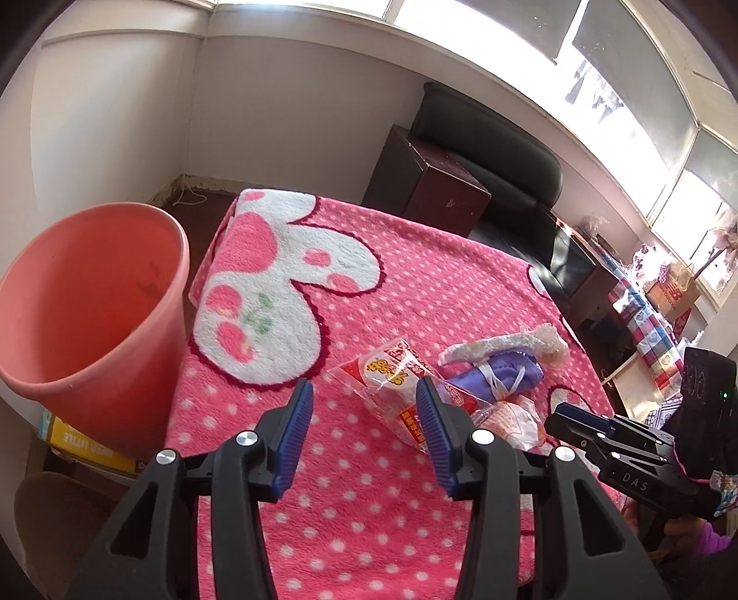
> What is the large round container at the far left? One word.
Bucket
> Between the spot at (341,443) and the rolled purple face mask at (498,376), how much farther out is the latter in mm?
40 millimetres.
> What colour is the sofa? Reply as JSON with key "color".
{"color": "black"}
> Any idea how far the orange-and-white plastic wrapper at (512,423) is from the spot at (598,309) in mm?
2063 millimetres.
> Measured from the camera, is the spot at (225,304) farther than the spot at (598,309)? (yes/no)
No.
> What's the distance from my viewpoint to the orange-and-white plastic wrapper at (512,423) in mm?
175 millimetres.
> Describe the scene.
A pink blanket with white dots covers a surface in a bright room, with a few crumpled wrappers and a purple bundle lying on it. A large reddish-pink bin stands to the left, and a black sofa sits under the windows at the back. Black gripper jaws with blue pads reach in from the bottom edge.
